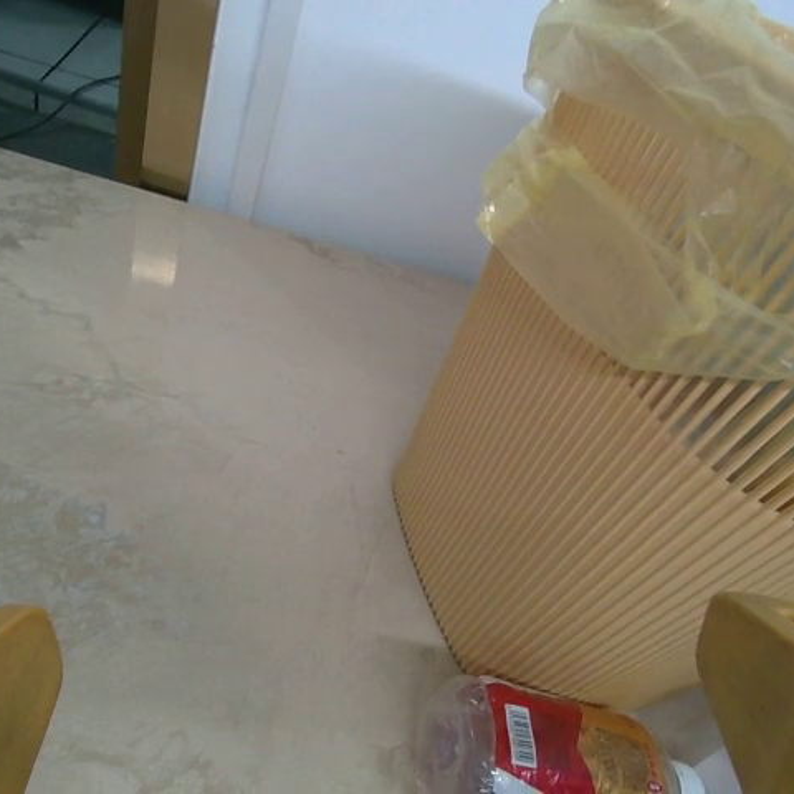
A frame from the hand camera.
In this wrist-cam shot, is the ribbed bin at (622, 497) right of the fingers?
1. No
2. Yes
2. Yes
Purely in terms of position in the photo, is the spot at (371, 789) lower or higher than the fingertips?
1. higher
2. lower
2. lower
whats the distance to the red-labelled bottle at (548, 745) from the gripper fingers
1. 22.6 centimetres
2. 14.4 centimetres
1. 22.6 centimetres
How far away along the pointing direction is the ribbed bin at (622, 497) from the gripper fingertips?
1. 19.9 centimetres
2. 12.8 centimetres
2. 12.8 centimetres
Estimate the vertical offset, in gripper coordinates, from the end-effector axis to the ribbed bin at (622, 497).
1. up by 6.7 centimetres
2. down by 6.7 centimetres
2. down by 6.7 centimetres
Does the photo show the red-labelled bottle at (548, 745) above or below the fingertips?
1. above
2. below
2. below
